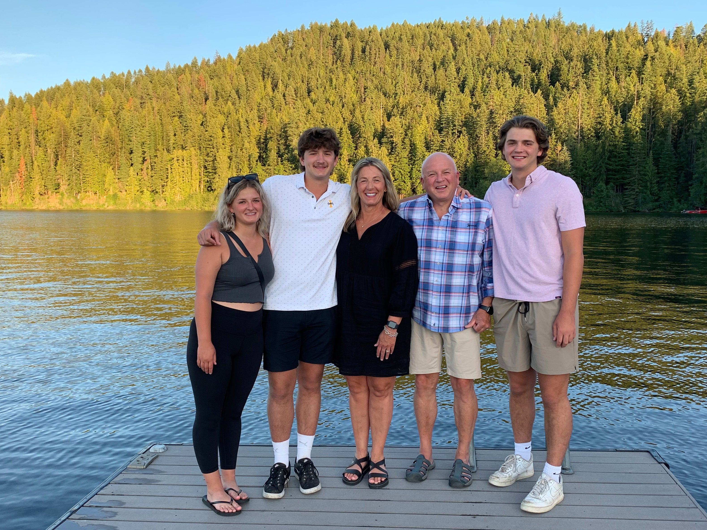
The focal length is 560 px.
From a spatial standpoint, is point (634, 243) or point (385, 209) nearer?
point (385, 209)

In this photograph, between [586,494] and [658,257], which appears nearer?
[586,494]

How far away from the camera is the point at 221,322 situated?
3.68 m

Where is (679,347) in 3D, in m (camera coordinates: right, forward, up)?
(6.80, 11.62, -1.72)

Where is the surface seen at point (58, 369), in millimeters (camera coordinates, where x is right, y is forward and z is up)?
(-5412, 10383, -1912)

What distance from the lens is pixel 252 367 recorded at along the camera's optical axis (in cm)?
388

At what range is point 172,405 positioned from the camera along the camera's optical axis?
8520 millimetres

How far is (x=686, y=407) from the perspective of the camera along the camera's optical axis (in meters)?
8.23

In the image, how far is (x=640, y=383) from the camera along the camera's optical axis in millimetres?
9353

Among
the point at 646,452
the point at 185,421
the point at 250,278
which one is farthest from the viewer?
the point at 185,421

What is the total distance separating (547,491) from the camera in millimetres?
3662

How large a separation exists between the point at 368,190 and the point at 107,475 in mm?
4642

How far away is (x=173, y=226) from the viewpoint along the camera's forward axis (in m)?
52.3

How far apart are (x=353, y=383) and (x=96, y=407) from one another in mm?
5851

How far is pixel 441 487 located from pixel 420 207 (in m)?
2.02

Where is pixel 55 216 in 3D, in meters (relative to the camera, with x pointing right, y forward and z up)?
(-38.96, 74.07, 6.35)

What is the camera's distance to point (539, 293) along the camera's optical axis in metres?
3.82

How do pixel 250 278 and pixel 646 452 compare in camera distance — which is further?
pixel 646 452

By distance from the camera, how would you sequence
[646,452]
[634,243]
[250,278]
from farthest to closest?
1. [634,243]
2. [646,452]
3. [250,278]

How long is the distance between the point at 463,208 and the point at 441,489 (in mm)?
2000

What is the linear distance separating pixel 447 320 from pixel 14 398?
7744 mm

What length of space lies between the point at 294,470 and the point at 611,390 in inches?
262

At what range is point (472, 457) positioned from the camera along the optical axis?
169 inches
